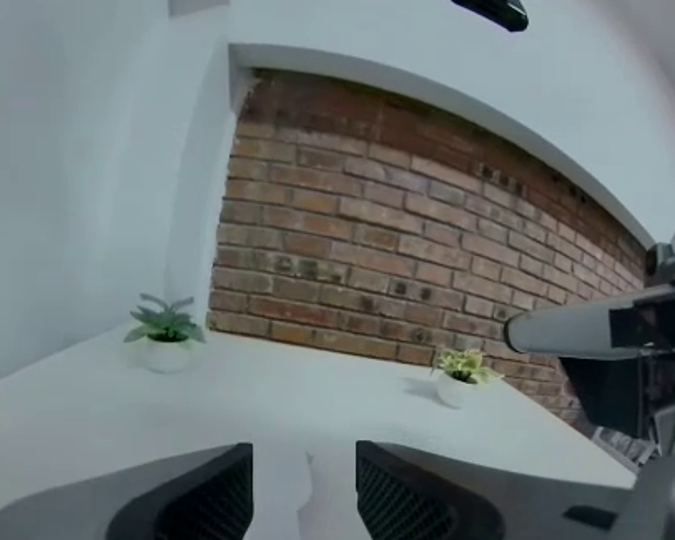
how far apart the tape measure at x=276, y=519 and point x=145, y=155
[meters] ~0.582 m
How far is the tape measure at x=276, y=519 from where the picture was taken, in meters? ~0.102 m
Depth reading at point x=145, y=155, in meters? ~0.392 m
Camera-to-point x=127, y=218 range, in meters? ~0.384 m
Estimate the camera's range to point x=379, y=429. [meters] ~0.230 m
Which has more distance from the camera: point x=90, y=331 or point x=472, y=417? point x=90, y=331
